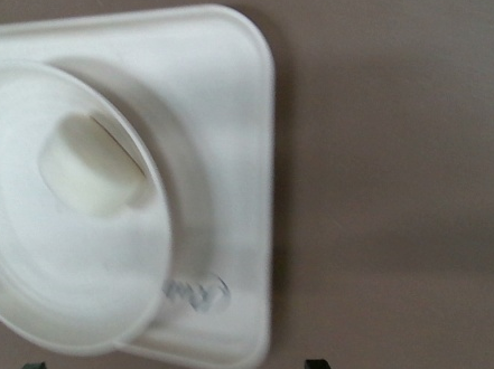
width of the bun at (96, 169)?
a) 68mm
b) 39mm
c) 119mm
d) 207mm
a

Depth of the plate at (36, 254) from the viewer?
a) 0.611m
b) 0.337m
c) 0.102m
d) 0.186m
b

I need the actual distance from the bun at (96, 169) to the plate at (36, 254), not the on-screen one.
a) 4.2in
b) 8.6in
a

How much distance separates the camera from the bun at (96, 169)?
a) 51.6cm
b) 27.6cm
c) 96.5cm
b

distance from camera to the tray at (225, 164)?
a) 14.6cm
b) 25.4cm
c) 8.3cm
b

